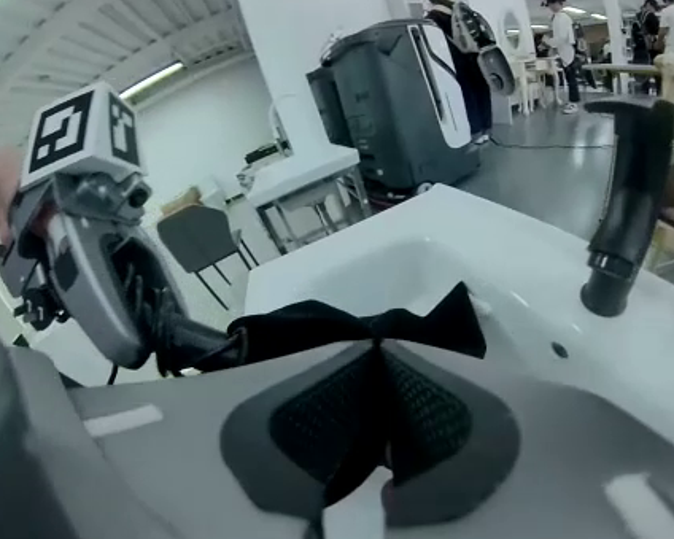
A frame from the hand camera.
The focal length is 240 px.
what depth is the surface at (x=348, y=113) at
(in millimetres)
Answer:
1340 mm.
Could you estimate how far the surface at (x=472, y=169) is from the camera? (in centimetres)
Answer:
133.9 cm.
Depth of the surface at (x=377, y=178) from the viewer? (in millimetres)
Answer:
1468 mm.
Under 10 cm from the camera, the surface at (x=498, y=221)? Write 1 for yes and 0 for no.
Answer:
0
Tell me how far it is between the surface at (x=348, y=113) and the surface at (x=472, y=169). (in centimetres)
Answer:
91.0 cm.
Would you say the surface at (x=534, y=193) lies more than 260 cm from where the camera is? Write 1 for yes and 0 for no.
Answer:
0
